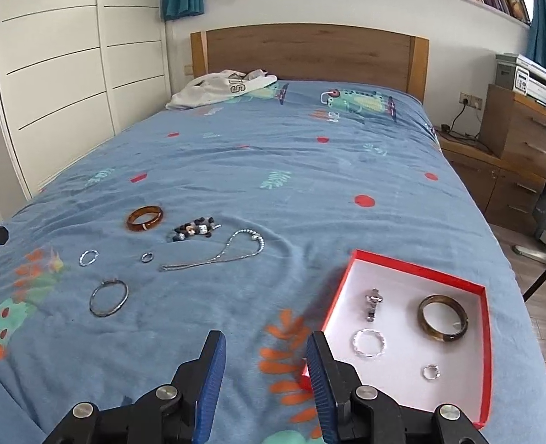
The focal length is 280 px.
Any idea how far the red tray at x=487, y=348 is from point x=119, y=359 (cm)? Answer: 44.5
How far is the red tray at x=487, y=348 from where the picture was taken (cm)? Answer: 23.5
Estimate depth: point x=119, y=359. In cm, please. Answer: 27.8
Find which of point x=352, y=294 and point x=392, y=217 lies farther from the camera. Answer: point x=392, y=217
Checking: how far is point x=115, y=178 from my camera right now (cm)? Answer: 68.1
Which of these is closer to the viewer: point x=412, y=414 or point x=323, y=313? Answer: point x=412, y=414
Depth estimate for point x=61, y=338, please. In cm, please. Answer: 29.9
